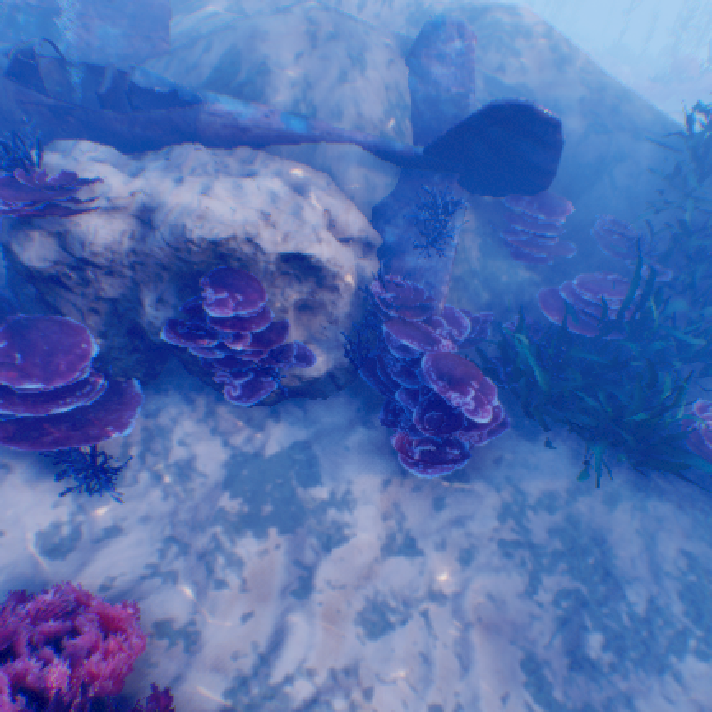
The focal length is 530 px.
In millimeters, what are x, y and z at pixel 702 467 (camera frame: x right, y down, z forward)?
(3939, 1269, 5546)

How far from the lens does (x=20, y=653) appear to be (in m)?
3.80

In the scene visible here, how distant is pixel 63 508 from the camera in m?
5.45

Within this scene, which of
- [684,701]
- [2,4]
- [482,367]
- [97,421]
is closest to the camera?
[684,701]

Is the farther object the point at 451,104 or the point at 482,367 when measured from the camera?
the point at 451,104

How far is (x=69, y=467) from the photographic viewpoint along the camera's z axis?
5752 mm

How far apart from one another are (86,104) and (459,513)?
7844 millimetres

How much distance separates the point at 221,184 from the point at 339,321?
6.80 feet

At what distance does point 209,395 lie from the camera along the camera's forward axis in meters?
6.68

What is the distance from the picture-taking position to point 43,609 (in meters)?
4.06

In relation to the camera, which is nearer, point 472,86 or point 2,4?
point 472,86

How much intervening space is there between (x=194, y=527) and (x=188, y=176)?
3.96 m

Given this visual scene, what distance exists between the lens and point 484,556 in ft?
18.4

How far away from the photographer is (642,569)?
5344 mm

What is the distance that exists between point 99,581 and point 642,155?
10.2m

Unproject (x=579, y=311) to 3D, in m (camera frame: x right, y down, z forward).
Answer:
(3.31, -0.63, 7.59)

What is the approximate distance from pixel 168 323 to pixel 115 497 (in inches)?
74.5

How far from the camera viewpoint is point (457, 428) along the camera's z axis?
19.1 feet

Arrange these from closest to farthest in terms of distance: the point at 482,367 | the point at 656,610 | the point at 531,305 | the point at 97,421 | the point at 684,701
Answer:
the point at 684,701
the point at 656,610
the point at 97,421
the point at 482,367
the point at 531,305

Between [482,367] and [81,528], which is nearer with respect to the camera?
[81,528]

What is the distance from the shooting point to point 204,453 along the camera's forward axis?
6193 millimetres

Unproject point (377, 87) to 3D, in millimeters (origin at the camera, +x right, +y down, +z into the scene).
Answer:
(363, -3886, 8206)

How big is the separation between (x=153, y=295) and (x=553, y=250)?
19.8ft
